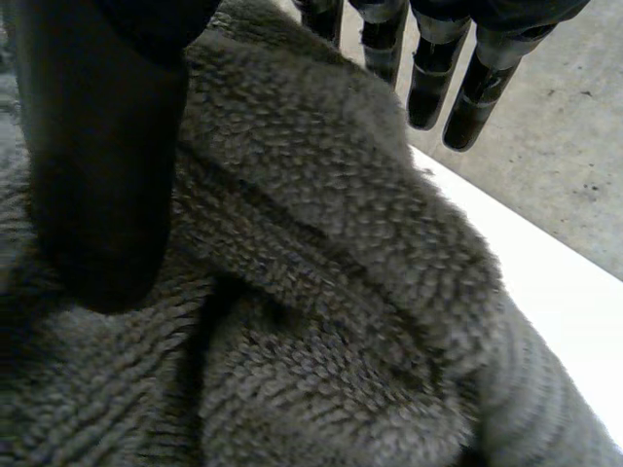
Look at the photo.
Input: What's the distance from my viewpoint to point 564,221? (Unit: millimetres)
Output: 505 mm
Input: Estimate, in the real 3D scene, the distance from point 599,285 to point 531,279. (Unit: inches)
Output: 4.1 in
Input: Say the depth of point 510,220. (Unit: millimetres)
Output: 512 mm
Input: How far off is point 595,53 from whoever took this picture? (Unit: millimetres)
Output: 462 mm
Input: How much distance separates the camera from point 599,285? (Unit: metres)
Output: 0.450 m
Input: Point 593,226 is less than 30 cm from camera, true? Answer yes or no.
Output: no
